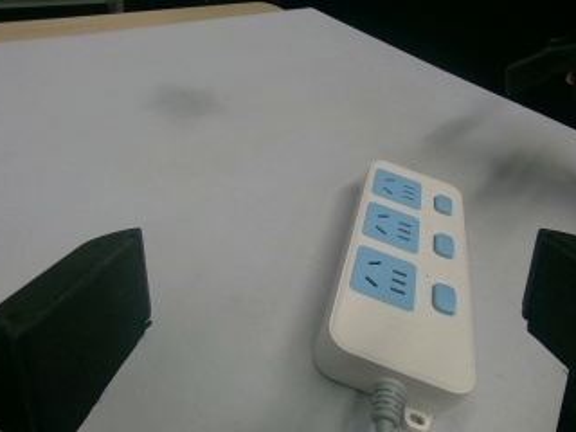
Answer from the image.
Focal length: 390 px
Find the distance between pixel (207, 348) and pixel (328, 204). [millimeters] Leave out the unit.
138
Find the distance between pixel (58, 36) and pixel (305, 402). [millimeters] Leave out the unit.
418
Find the distance between pixel (220, 402) and pixel (434, 333). [millimeters] Leave out the unit.
103
Let me know the depth of pixel (58, 36). [millimeters] Leave out the unit.
397
What is the depth value of pixel (207, 348), in millimeters? Leave out the unit.
190
